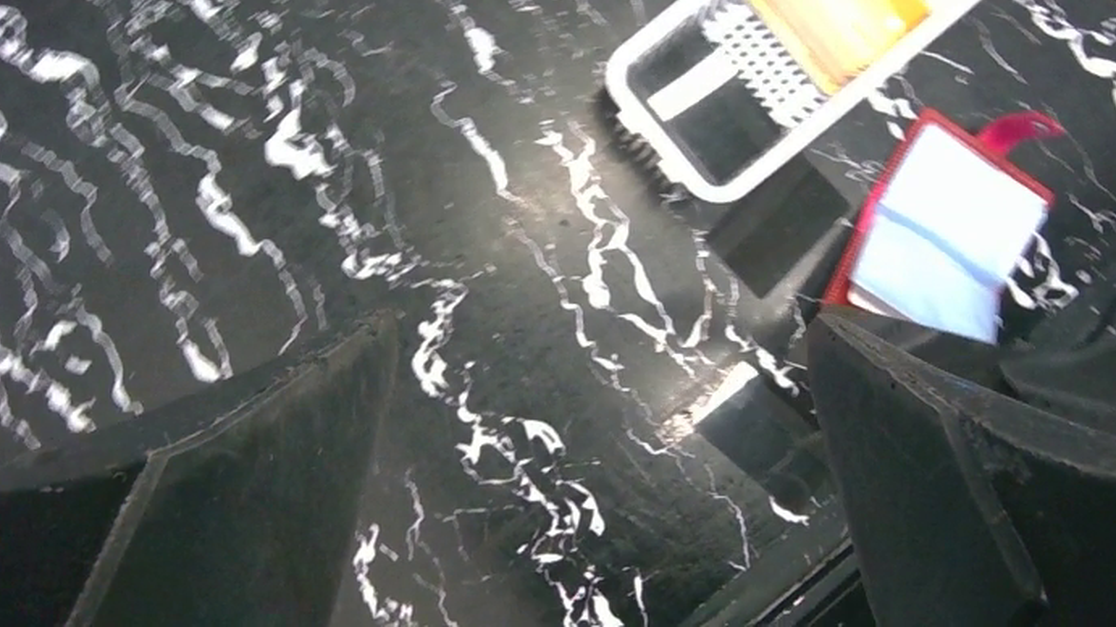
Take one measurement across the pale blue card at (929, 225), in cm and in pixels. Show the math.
True size ≈ 9.6 cm
Opposite edges: (877, 204), (1016, 260)
Size in the image = √((1016 - 877)² + (260 - 204)²) = 150 px
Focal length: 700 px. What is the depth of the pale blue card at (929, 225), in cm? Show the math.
Distance = focal length · true size / size in the image = 700 · 9.6 / 150 = 44.8 cm
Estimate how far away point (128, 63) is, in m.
0.400
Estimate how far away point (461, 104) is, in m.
0.419
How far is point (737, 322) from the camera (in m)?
0.425
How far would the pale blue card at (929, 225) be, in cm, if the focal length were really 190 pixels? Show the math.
Distance = focal length · true size / size in the image = 190 · 9.6 / 150 = 12.2 cm
